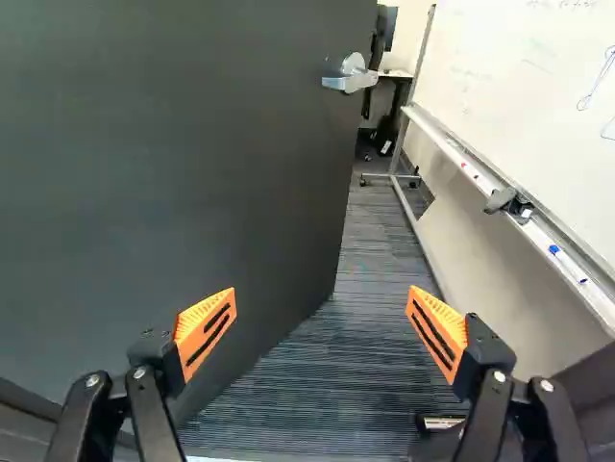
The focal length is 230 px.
Q: I'd like the distance from the camera to the striped dark carpet at (327, 385). Tell me briefly.
A: It's roughly 947 millimetres from the lens.
Q: depth of the whiteboard at (499, 76)
Tell me briefly.
A: Maybe 853 millimetres.
Q: Judging from the image, how far is the striped dark carpet at (327, 385) from the blue marker cap at (555, 249)? Tell me briefly.
A: It's about 899 millimetres.
Q: The surface at (355, 195): how much farther than the blue marker cap at (555, 249)? Tell me briefly.
A: The gap is 1416 millimetres.
Q: The surface at (243, 256) and the surface at (290, 363): how much farther off is the second one? Tell me briefly.
A: About 369 millimetres.
Q: Of the surface at (562, 244) and the surface at (138, 38), which one is farther from the camera? Tell me briefly.
A: Farther: the surface at (562, 244)
Q: What is the depth value of the surface at (237, 268)? Tell me briefly.
A: That's 641 millimetres.
